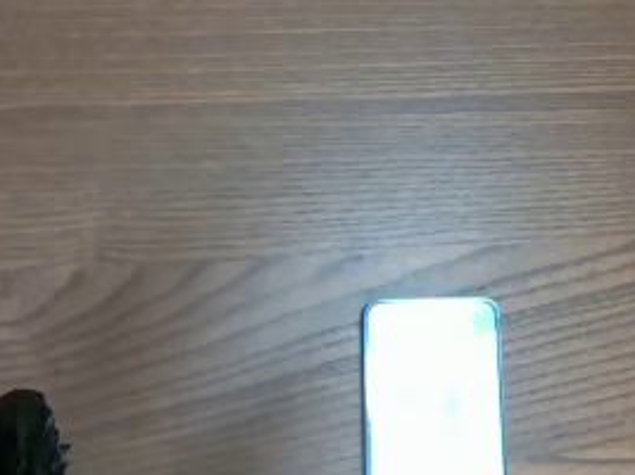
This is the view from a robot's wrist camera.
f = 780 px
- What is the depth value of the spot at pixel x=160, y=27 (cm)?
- approximately 45.4 centimeters
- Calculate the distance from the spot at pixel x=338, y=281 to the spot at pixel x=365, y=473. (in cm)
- approximately 10.2 centimeters
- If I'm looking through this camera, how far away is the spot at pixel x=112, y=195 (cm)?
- approximately 43.6 centimeters
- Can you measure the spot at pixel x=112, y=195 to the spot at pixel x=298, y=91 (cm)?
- approximately 11.7 centimeters
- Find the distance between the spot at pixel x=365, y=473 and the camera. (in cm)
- approximately 41.8 centimeters
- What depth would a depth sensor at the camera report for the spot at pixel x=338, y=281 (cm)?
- approximately 43.7 centimeters
